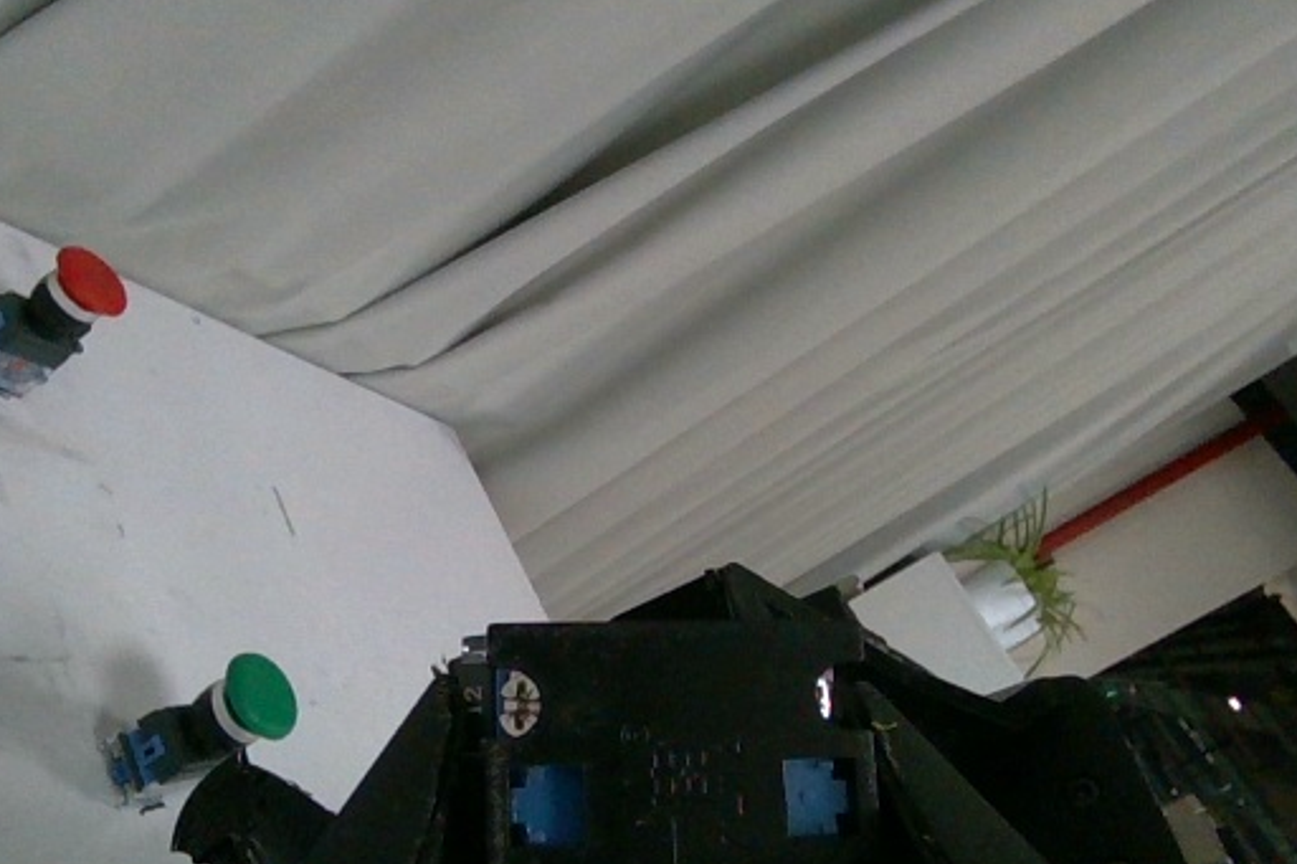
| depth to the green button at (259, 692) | 0.417 m |
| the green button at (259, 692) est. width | 0.038 m |
